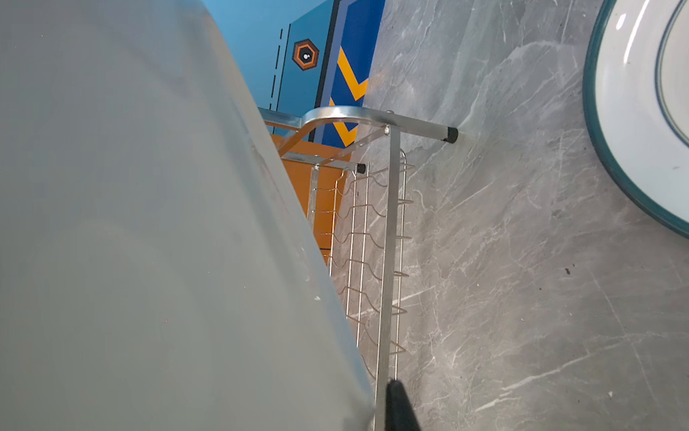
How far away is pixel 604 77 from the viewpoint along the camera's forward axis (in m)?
0.17

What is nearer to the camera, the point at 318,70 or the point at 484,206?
the point at 484,206

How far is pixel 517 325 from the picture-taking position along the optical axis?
26.2 cm

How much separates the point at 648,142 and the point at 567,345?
0.14 metres

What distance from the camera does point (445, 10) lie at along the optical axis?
0.39 m

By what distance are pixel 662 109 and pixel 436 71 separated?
0.28 m

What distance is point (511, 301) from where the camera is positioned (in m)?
0.27

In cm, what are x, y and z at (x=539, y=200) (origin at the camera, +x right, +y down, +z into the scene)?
(15.5, -1.1, 25.2)

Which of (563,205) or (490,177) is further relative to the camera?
(490,177)

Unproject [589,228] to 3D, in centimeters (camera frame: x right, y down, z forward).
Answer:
(16.8, 0.8, 21.5)

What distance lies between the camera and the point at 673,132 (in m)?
0.15

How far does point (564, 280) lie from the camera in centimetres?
22.9

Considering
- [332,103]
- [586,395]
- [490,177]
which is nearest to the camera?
[586,395]

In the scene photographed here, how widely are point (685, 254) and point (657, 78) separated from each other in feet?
0.29

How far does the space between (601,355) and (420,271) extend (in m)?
0.20

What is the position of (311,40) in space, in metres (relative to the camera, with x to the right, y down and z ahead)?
(-0.054, -0.278, 0.565)

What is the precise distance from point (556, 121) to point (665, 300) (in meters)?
0.13

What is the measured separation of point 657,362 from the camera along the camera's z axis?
176 mm

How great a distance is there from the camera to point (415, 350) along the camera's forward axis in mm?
388

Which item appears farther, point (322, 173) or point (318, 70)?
point (322, 173)

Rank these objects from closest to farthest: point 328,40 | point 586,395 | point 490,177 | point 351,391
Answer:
point 351,391, point 586,395, point 490,177, point 328,40

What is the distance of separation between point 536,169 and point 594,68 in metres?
0.09

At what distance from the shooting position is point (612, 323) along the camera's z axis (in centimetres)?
19.8
